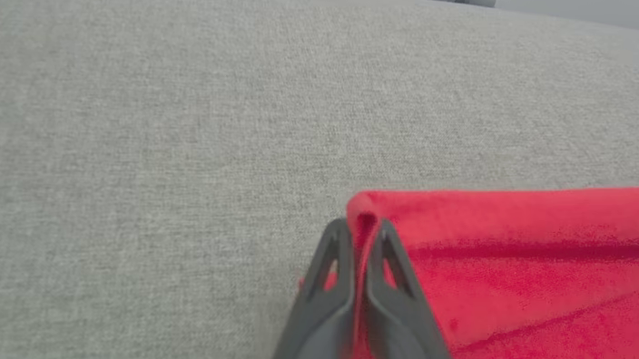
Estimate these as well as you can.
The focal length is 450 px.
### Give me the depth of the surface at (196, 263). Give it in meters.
Around 0.152 meters.

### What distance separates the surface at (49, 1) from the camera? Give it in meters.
Close to 0.246 meters.

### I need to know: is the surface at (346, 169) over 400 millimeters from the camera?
nope

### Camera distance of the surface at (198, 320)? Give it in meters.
Around 0.139 meters.

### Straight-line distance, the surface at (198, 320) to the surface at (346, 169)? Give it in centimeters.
Around 8.2 centimeters.

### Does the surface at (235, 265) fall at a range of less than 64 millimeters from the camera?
nope

